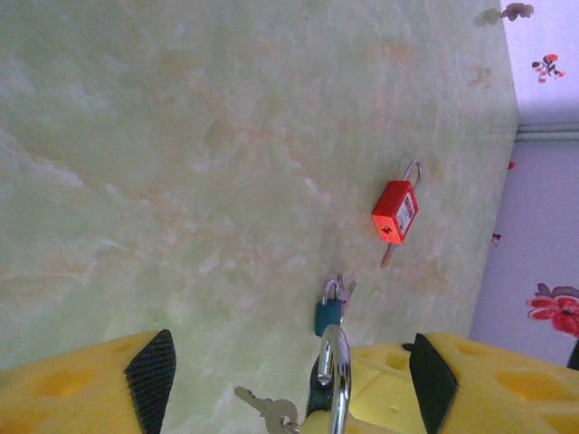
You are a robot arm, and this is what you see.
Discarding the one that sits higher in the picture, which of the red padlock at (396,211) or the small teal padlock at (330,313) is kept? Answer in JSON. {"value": "the small teal padlock"}
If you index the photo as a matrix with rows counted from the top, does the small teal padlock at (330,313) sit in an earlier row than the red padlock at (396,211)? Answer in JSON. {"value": "no"}
